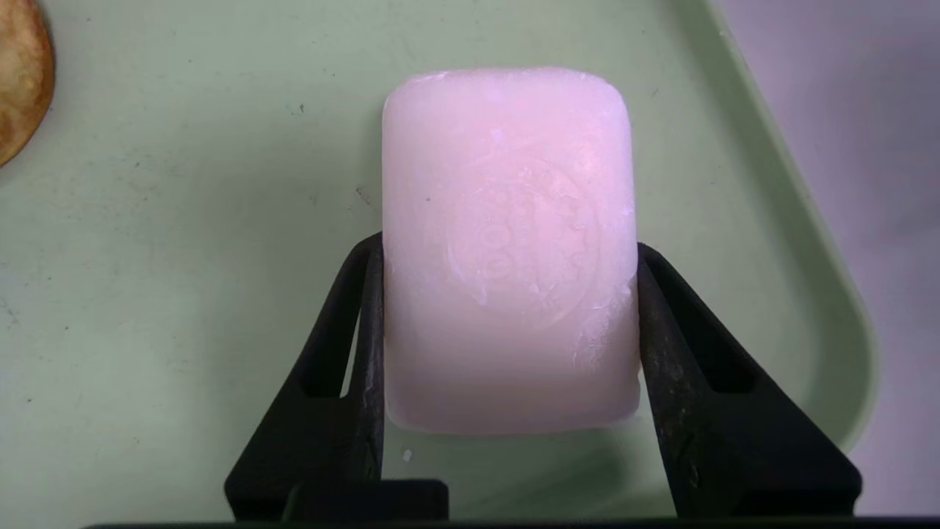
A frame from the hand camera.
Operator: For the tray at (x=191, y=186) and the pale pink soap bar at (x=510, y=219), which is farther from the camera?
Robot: It's the tray.
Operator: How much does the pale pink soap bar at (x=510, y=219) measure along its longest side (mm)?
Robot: 90 millimeters, roughly.
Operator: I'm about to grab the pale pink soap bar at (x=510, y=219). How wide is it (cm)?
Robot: I'd estimate 6.2 centimeters.
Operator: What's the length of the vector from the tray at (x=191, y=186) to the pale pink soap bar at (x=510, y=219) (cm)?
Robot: Best guess: 9.9 centimeters.
